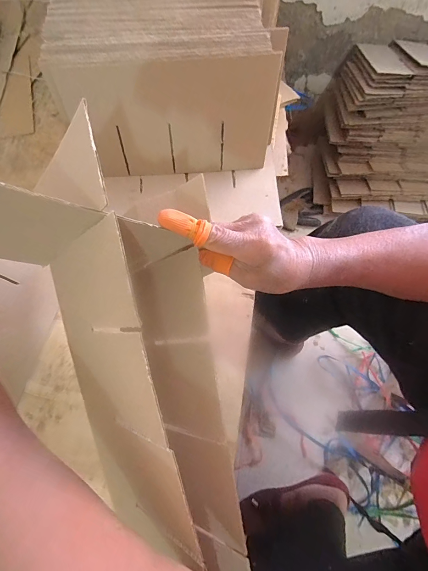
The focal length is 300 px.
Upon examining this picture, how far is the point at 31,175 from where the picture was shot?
53.6cm

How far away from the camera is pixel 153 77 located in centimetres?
40.1

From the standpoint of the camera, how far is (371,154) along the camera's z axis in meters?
0.822

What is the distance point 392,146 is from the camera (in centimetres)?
79.8

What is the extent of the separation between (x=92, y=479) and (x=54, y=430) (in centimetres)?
8.4

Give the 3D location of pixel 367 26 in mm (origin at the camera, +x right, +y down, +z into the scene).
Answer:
(360, -614, 712)

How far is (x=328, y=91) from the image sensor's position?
2.795 feet

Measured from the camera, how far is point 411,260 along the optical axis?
30.3cm

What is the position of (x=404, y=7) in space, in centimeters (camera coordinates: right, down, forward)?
(41.8, -61.5, 66.8)

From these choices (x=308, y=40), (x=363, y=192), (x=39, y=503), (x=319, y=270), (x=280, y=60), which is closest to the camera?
(x=39, y=503)

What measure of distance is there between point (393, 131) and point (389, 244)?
0.610 m

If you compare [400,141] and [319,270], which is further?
[400,141]

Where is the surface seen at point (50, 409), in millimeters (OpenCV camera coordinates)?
(-235, 176, 425)

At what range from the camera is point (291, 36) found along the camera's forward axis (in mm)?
735

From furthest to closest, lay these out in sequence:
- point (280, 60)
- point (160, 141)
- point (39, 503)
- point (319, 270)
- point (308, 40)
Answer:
point (308, 40)
point (160, 141)
point (280, 60)
point (319, 270)
point (39, 503)

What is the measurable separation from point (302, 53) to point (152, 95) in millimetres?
576

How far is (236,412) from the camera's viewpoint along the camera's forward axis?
42.3cm

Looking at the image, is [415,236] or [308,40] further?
[308,40]

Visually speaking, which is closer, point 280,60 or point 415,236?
point 415,236

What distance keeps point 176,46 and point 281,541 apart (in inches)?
31.74

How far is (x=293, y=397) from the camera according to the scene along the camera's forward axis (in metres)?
0.771

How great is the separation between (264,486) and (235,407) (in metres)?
0.413
